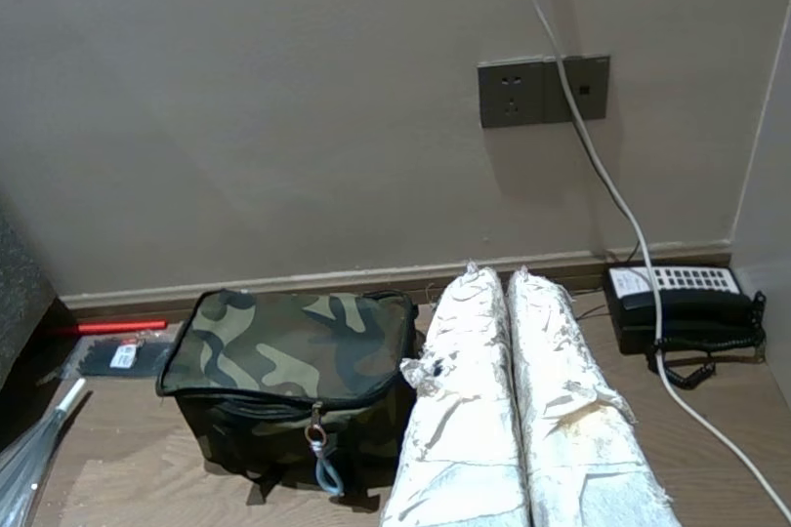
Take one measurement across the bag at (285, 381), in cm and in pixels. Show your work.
Physical size ≈ 26.2 cm
Edge pixels: (285, 481), (286, 293)
Size in the image = √((286 − 285)² + (481 − 293)²) = 188 px
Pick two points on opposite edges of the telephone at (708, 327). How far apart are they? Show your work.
Physical size ≈ 21.7 cm
Edge pixels: (613, 327), (762, 327)
Size in the image = 762 − 613 = 149 px
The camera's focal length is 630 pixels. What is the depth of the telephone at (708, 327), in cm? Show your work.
Distance from the camera = focal length × physical size ÷ size in the image = 630 × 21.7 ÷ 149 = 91.8 cm
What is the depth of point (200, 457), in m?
0.927
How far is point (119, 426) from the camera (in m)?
0.984
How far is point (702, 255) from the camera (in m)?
1.052
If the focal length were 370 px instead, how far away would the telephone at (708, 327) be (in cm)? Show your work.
Distance from the camera = focal length × physical size ÷ size in the image = 370 × 21.7 ÷ 149 = 53.9 cm
